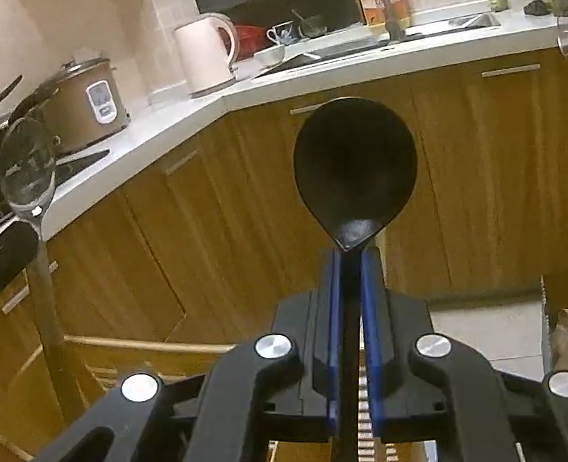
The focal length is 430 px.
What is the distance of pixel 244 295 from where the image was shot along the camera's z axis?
122.1cm

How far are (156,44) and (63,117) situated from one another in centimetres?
59.1

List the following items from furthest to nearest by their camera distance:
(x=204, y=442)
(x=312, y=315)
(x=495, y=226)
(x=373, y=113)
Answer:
1. (x=495, y=226)
2. (x=373, y=113)
3. (x=312, y=315)
4. (x=204, y=442)

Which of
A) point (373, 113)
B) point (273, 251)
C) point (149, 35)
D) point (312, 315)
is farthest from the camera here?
point (149, 35)

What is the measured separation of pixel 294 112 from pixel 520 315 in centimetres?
89.0

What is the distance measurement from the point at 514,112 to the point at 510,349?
654mm

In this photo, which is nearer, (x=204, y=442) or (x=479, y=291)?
(x=204, y=442)

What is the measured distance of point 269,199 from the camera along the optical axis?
1296 millimetres

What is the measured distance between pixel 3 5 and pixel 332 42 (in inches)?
47.38

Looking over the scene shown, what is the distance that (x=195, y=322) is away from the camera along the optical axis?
40.57 inches

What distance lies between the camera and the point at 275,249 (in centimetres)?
139.1

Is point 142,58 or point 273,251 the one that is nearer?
point 273,251

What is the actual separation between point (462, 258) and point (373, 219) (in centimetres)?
115.8

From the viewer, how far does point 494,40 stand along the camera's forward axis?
0.812 meters

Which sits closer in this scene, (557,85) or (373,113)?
(373,113)

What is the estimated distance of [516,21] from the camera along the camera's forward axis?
89.3cm

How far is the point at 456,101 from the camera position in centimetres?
93.2

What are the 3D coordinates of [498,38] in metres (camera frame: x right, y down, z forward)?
(0.480, -0.429, 0.807)

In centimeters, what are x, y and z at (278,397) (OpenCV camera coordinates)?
(-0.2, 3.2, 7.7)

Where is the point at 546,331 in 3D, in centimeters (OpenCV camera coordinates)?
(67.2, 29.4, 95.4)

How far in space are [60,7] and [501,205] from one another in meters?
1.598

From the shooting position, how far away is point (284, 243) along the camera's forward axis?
1369 millimetres

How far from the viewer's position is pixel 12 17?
1075 millimetres
